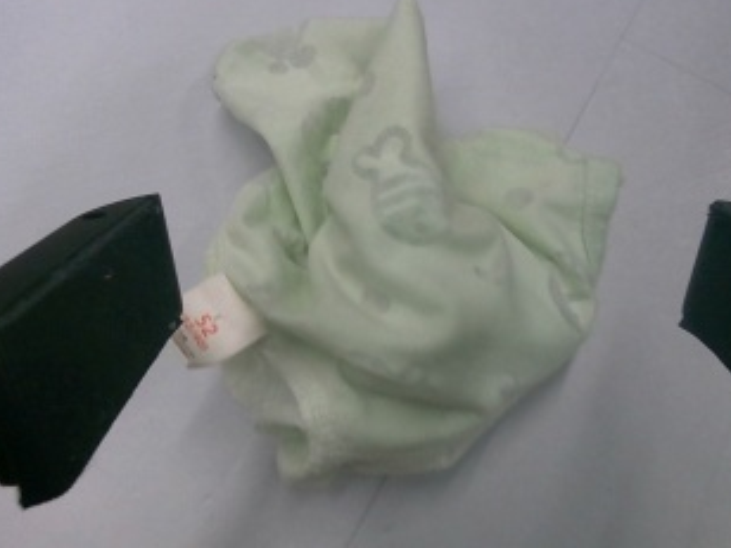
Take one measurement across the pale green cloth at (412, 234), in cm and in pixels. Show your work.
True size ≈ 11.8 cm
Endpoints: (213, 245), (607, 225)
Apparent size = √((607 - 213)² + (245 - 225)²) = 395 px
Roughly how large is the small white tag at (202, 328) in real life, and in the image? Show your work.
True size ≈ 1.9 cm
Endpoints: (178, 345), (244, 301)
Apparent size = √((244 - 178)² + (345 - 301)²) = 79 px
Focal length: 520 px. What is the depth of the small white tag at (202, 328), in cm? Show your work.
Distance from the camera = focal length · true size / apparent size = 520 · 1.9 / 79 = 12.5 cm
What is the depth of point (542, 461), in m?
0.162
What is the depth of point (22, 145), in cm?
18.5
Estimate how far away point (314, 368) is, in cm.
13.2
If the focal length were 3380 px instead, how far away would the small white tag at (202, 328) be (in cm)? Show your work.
Distance from the camera = focal length · true size / apparent size = 3380 · 1.9 / 79 = 81.3 cm
